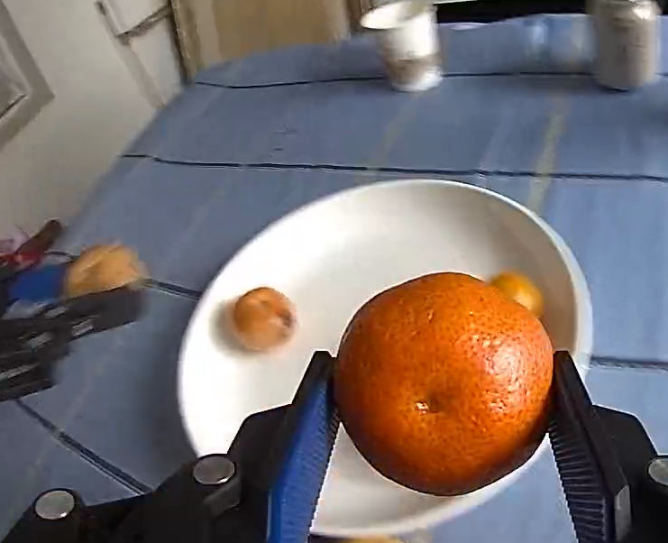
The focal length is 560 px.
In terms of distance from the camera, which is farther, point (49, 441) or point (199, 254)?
point (199, 254)

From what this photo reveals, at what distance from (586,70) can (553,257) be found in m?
0.287

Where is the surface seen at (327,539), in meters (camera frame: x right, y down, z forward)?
(-0.008, 0.134, 0.257)

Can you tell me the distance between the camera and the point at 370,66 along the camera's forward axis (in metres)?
0.638

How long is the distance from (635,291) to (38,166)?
1.465m

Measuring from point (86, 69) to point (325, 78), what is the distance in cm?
109.8

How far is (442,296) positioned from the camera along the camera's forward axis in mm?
108

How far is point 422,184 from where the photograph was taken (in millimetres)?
396

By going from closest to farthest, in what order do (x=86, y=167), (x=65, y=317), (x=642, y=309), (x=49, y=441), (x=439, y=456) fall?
(x=439, y=456) < (x=65, y=317) < (x=642, y=309) < (x=49, y=441) < (x=86, y=167)

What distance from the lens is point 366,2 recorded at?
1320 mm

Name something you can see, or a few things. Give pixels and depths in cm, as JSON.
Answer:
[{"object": "plate", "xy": [387, 234], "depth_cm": 40.7}, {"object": "small peach-coloured fruit", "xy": [262, 319], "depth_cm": 35.8}]

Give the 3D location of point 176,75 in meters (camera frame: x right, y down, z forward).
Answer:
(-0.537, -0.620, 1.692)

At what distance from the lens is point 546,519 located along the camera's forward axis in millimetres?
248

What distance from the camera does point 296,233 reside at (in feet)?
1.373

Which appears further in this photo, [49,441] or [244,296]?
[49,441]

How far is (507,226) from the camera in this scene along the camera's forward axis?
0.352m

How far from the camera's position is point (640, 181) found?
36.9 centimetres

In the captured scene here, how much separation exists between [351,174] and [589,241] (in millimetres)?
229
